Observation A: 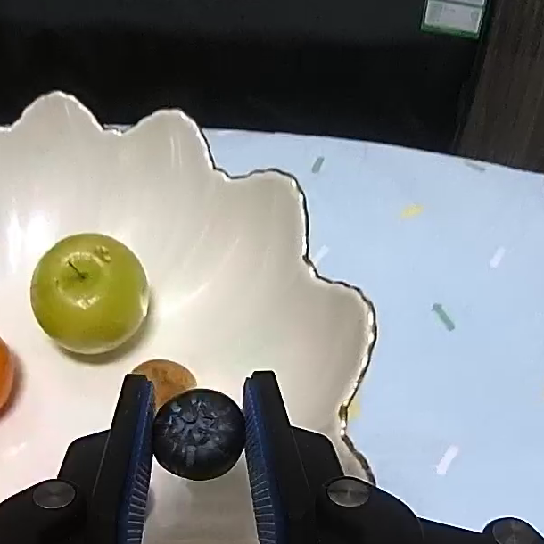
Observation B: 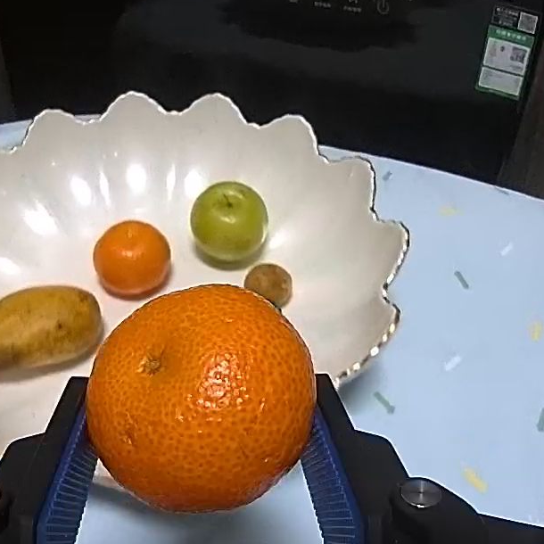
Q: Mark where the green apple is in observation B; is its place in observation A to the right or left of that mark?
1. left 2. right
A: 1.
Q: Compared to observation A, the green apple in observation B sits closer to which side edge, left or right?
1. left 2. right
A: 2.
